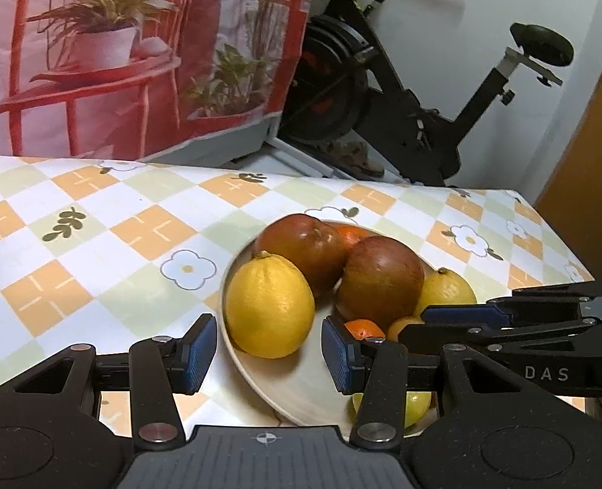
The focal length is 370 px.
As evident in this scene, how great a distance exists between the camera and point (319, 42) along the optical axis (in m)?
1.175

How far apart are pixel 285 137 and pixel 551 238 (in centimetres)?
113.9

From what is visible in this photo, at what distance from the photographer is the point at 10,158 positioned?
0.333 meters

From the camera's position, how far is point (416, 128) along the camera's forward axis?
1181 millimetres

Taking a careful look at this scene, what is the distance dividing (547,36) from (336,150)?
900 mm

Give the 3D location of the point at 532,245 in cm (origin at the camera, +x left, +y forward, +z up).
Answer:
(-34.0, 46.5, -0.4)

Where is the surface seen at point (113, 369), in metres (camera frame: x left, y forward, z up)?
(0.050, 0.086, -0.034)

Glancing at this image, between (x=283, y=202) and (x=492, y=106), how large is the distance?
1246 mm

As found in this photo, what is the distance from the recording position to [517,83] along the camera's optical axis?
1.135 m

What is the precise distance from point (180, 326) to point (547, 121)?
1.458 meters

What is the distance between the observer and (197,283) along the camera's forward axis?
277mm

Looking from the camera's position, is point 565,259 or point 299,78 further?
point 299,78

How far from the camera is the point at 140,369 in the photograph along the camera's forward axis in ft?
0.272

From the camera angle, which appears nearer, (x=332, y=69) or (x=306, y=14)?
(x=306, y=14)

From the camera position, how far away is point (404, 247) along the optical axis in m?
0.261

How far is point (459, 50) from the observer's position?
1.184 meters

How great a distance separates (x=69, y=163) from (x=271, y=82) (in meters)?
0.919

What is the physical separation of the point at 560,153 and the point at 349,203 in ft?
3.905

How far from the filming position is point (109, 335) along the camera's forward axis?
222 mm

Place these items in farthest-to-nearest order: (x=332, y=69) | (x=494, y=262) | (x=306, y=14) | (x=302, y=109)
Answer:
(x=302, y=109) > (x=332, y=69) > (x=306, y=14) > (x=494, y=262)

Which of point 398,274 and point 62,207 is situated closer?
point 398,274

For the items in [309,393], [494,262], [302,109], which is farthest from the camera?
[302,109]

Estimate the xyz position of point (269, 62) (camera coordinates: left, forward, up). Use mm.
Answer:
(91, 1075, 576)
